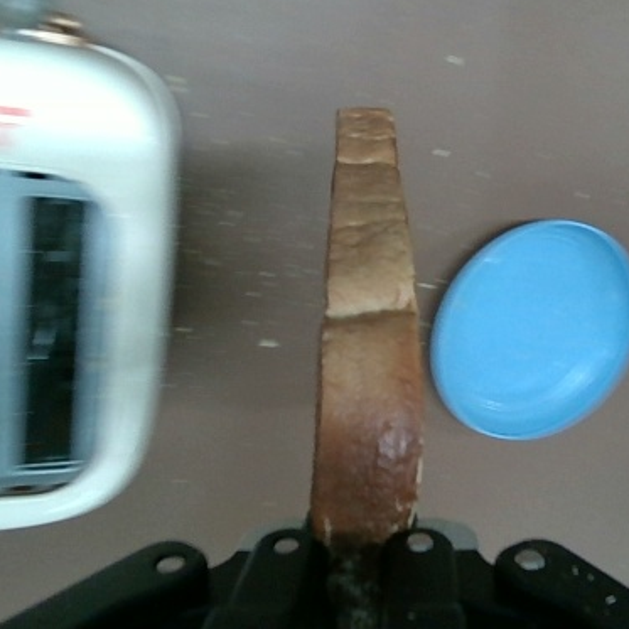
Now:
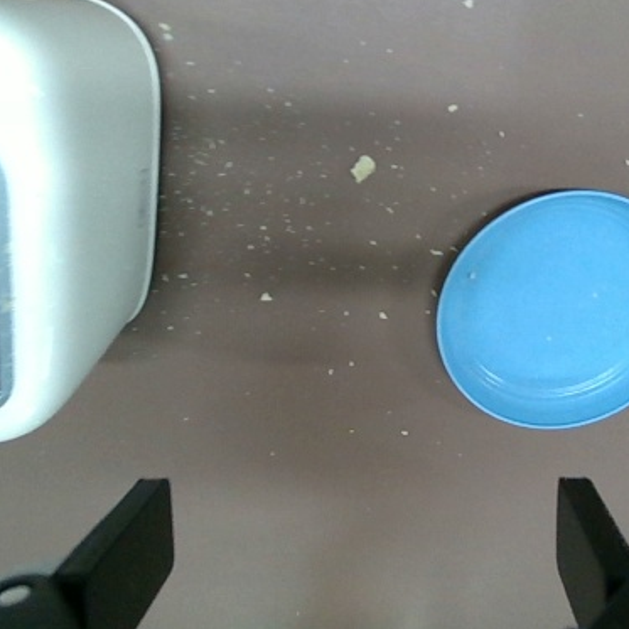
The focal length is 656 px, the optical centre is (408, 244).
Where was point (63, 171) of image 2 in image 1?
[162, 222]
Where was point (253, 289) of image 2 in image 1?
[254, 336]
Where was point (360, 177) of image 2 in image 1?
hidden
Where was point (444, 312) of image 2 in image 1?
[438, 342]
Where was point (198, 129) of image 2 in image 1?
[204, 179]
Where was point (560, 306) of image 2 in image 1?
[531, 325]
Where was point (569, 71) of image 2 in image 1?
[534, 118]
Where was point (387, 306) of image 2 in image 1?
hidden
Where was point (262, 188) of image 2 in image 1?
[266, 234]
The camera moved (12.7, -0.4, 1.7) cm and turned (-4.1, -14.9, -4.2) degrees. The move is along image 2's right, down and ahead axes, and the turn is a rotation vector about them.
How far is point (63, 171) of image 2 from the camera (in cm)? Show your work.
Match in image 1: (162, 222)
Lens distortion: small
Corrected for the turn = (162, 222) rotated by (4.1, 14.9, 4.2) degrees = (346, 166)
Disparity in x = 346 - 63 = 283 px
Pixels from centre = 346 - 408 = -62 px
Depth = (focal length · move right - pixels from centre · move ahead) / disparity = (656 · 12.7 - (-62) · 1.7) / 283 = (8331.2 - (-105.4)) / 283 = 8436.6 / 283 = 29.8 cm
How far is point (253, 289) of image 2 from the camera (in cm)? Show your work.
Match in image 1: (254, 336)
Lens distortion: small
Corrected for the turn = (254, 336) rotated by (4.1, 14.9, 4.2) degrees = (423, 282)
Disparity in x = 423 - 253 = 170 px
Pixels from centre = 423 - 408 = 15 px
Depth = (focal length · move right - pixels from centre · move ahead) / disparity = (656 · 12.7 - 15 · 1.7) / 170 = (8331.2 - 25.5) / 170 = 8305.7 / 170 = 48.9 cm
